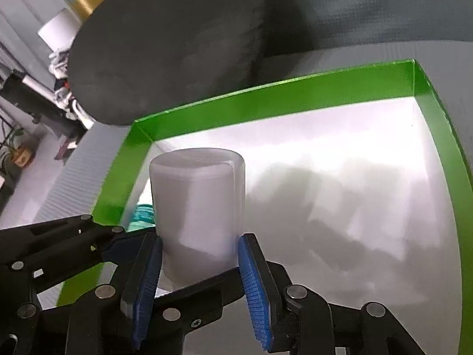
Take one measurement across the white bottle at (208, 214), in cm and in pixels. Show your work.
Physical size ≈ 3.9 cm
Opposite edges: (155, 221), (243, 210)
Apparent size = √((243 - 155)² + (221 - 210)²) = 89 px
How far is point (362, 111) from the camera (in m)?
0.188
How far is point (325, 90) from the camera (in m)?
0.189
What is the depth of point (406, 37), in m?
0.270
